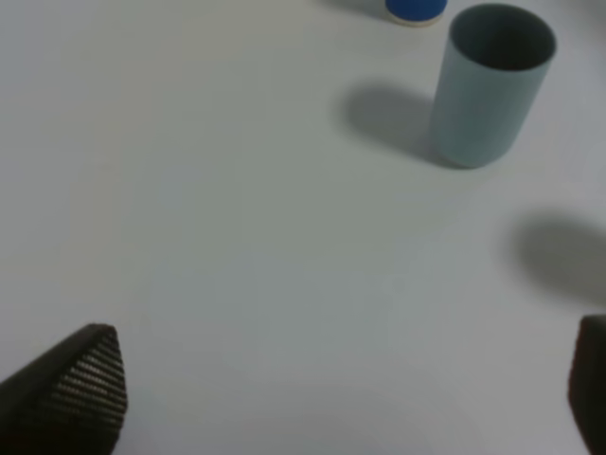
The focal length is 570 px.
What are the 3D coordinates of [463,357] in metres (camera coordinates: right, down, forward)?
(0.101, 0.083, 0.361)

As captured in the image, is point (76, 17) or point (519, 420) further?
point (76, 17)

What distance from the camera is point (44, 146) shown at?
0.450 metres

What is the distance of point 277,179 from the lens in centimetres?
43.4

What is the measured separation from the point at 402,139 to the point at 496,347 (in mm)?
176

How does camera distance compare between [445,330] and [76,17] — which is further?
[76,17]

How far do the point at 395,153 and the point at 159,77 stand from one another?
0.691 ft

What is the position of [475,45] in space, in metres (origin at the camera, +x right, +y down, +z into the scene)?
(0.123, -0.126, 0.411)

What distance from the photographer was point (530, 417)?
0.342m

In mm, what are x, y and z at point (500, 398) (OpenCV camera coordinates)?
(119, 104, 348)

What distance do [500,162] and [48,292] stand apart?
0.338 m

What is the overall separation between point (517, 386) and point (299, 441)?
0.445ft

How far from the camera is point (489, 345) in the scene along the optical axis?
0.365 meters

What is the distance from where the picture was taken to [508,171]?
44.0 centimetres

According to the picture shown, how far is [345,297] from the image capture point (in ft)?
1.256

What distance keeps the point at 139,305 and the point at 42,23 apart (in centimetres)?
30.8

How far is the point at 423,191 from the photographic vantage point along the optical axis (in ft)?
1.407

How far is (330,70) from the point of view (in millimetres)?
498

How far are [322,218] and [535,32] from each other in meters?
0.188

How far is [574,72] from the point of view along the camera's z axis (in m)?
0.497
